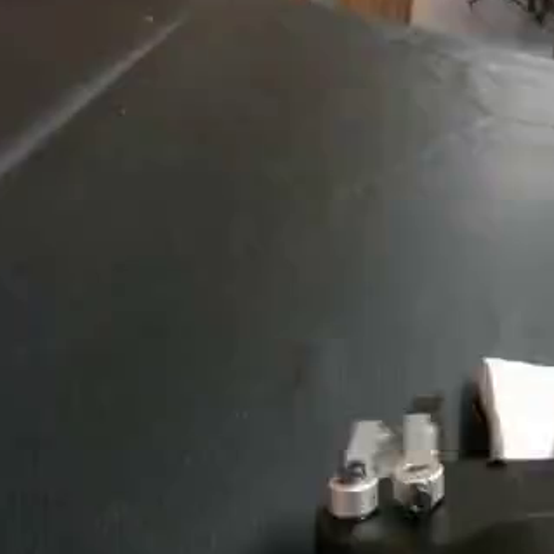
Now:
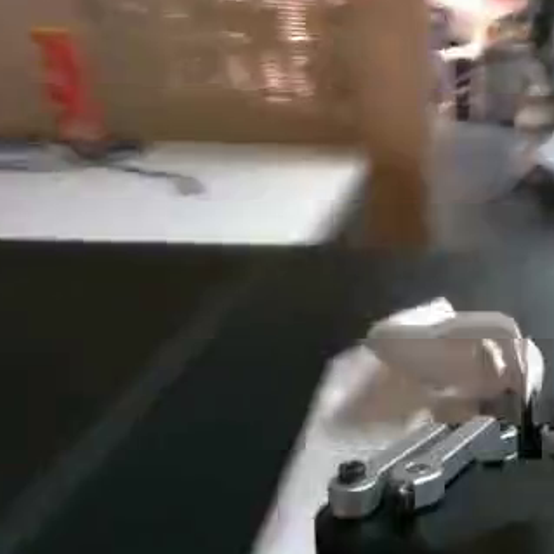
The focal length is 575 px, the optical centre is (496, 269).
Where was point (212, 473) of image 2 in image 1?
[125, 259]
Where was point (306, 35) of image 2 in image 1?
out of view
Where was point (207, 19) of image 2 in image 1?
out of view
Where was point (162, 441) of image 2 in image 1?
[56, 207]
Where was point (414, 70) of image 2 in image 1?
out of view
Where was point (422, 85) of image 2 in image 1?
out of view
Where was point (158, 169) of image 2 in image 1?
out of view
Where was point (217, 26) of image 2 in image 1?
out of view
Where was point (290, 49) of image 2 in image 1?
out of view
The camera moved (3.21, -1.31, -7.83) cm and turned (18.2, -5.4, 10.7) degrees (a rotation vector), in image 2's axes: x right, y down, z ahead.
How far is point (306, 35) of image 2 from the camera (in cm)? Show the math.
Match in image 1: out of view, so can't triangulate
Depth ≈ 115.9 cm
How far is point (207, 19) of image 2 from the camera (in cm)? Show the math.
Match in image 1: out of view, so can't triangulate
Depth ≈ 115.4 cm
